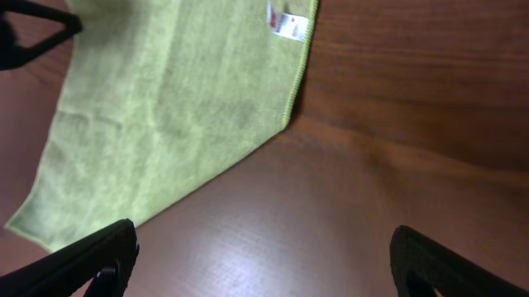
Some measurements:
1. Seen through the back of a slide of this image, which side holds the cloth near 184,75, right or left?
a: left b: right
b: right
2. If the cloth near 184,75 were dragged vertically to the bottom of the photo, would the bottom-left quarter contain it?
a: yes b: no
a: yes
